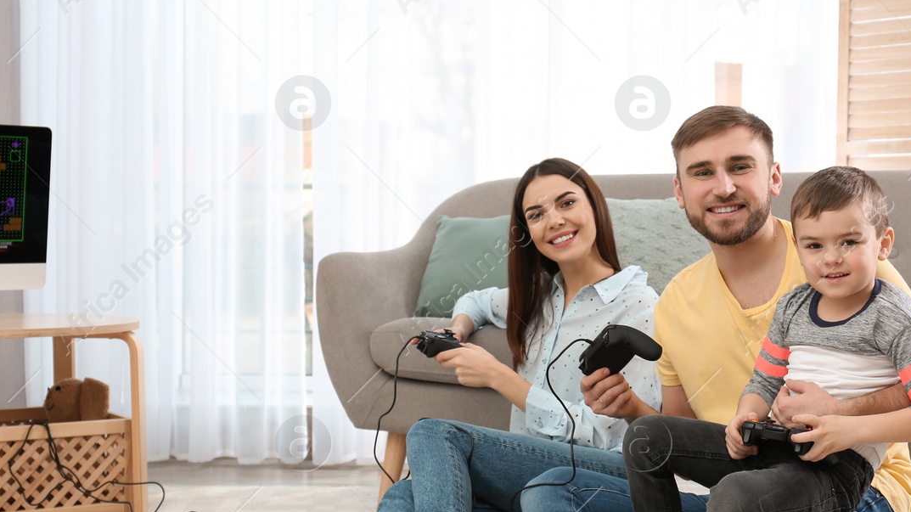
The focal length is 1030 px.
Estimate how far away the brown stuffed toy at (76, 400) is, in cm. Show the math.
Edge pixels: (44, 402), (109, 397)
Real size ≈ 16.3 cm
Apparent size = √((109 - 44)² + (402 - 397)²) = 65 px
Depth = focal length · real size / apparent size = 1030 · 16.3 / 65 = 258.3 cm
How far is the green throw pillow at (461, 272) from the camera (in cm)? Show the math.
Edge pixels: (446, 216), (446, 317)
Real size ≈ 26.0 cm
Apparent size = 317 - 216 = 101 px
Depth = focal length · real size / apparent size = 1030 · 26.0 / 101 = 265.1 cm
